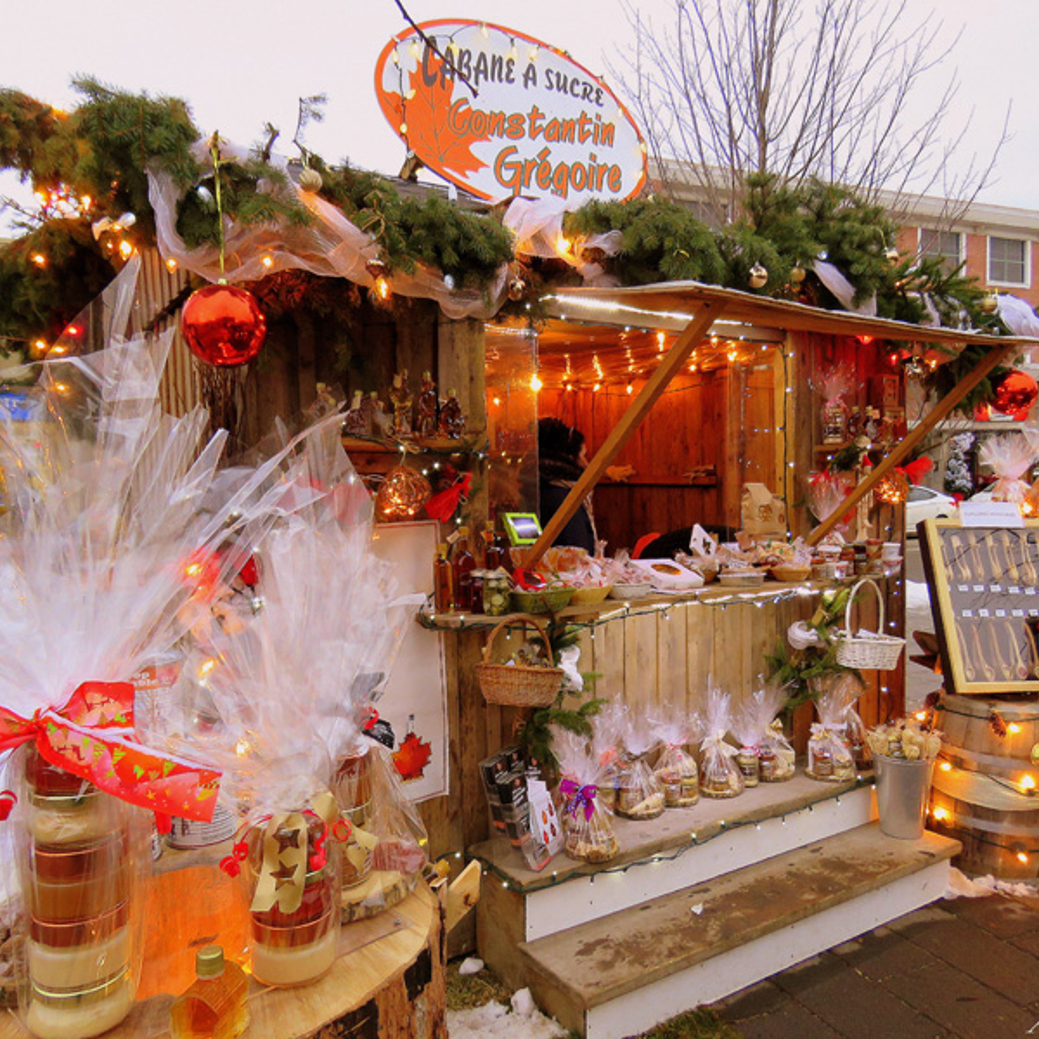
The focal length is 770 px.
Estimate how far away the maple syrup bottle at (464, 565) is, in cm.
321.9
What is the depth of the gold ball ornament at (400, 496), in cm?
310.0
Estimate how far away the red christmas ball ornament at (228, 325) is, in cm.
239.0
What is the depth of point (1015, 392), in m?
4.691
